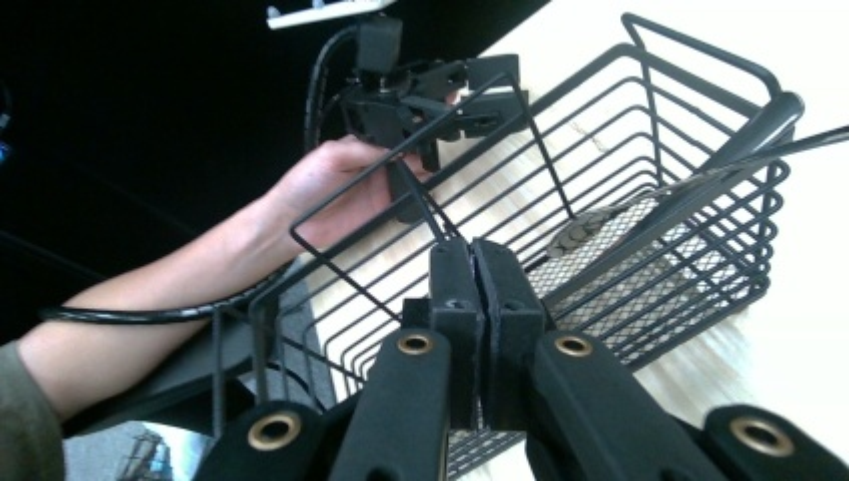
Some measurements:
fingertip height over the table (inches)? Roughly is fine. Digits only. 6
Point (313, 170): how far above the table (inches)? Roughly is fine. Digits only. 4
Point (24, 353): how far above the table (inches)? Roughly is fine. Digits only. 4
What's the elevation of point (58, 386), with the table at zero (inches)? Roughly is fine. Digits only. 3
